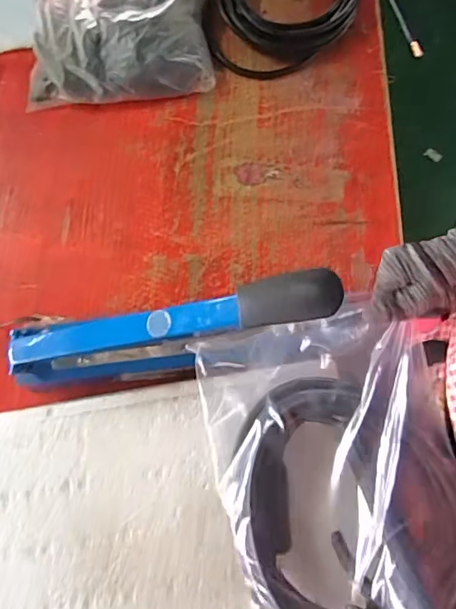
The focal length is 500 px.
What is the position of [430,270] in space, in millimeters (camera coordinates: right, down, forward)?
(180, -34, 433)

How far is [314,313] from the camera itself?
0.412m

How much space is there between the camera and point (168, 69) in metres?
0.662

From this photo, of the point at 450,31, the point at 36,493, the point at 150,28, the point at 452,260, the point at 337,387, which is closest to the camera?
the point at 452,260

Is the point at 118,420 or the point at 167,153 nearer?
the point at 118,420

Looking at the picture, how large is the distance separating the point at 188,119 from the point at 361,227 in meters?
0.294

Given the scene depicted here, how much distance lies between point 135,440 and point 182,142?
0.398 meters

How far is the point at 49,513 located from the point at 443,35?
157.5 centimetres

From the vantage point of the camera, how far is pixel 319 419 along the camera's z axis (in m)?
0.506

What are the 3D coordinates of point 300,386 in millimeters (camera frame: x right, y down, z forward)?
(75, 75, 517)

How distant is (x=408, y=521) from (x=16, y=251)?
0.555 meters

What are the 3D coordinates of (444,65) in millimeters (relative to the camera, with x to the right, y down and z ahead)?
(668, -742, 1412)

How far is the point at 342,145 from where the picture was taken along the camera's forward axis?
67.2 cm

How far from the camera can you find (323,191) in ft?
2.190

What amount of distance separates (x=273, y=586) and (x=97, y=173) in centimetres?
53.1

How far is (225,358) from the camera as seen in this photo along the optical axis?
57.2cm

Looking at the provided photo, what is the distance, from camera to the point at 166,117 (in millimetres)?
695

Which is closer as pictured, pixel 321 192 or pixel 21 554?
pixel 21 554

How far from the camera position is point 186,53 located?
0.661 metres

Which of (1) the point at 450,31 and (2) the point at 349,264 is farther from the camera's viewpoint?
(1) the point at 450,31

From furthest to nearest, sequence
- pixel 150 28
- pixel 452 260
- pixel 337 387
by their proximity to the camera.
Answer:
pixel 150 28 > pixel 337 387 > pixel 452 260

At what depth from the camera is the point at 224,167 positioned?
68.5 centimetres

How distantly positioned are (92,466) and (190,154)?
41.4 centimetres
